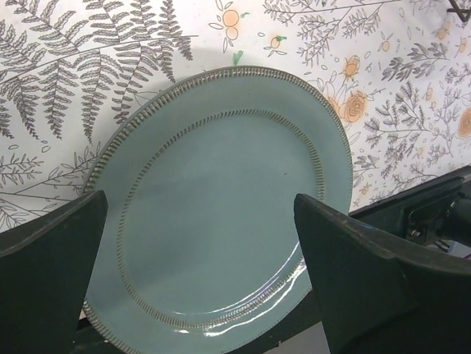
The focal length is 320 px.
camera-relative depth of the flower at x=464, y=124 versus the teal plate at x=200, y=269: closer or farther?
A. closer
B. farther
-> B
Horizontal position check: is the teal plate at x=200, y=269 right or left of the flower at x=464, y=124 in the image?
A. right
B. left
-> B
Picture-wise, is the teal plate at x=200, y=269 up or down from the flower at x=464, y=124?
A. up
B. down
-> B
